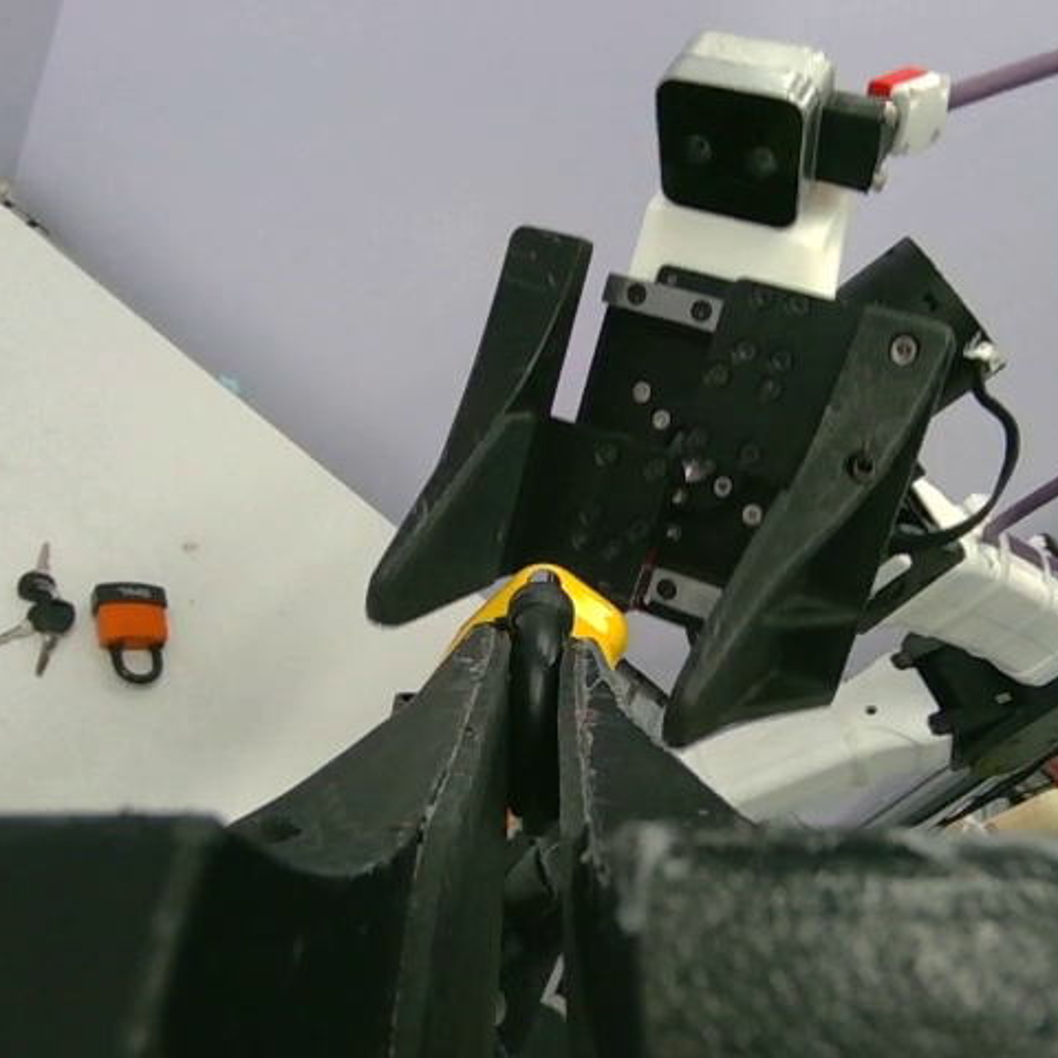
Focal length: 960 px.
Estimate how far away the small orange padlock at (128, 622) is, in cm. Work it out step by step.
True size: about 6.7 cm
Edge pixels: (128, 583), (128, 682)
Size in the image = 682 - 583 = 99 px
Depth = focal length * true size / size in the image = 960 * 6.7 / 99 = 65.0 cm
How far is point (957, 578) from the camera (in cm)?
43.0
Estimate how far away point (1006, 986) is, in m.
0.030
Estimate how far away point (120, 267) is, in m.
0.920
